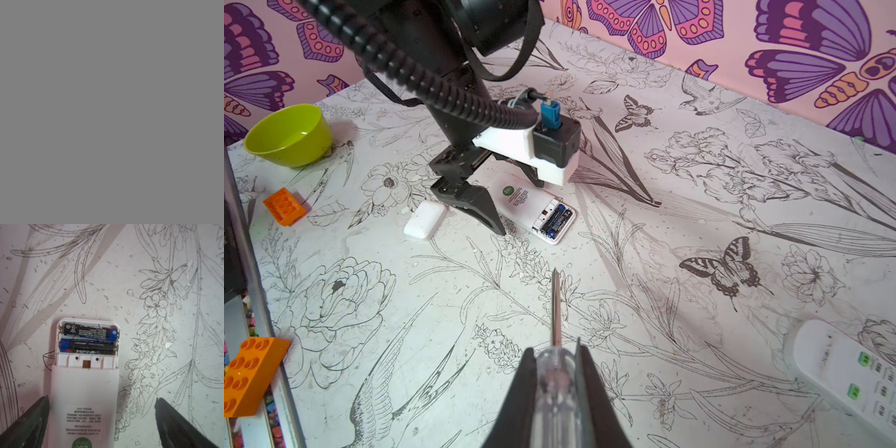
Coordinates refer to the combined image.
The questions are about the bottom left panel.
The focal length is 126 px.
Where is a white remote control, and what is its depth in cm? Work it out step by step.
Location: (84, 398)
Opposite edges: (50, 382), (118, 386)
Size in pixels = sqrt((118 - 50)^2 + (386 - 382)^2) = 68 px
True size: about 5.3 cm
Depth = focal length * true size / size in pixels = 126 * 5.3 / 68 = 9.8 cm
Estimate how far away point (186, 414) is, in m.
0.124
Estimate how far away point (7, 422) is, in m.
0.112
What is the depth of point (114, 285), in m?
0.113
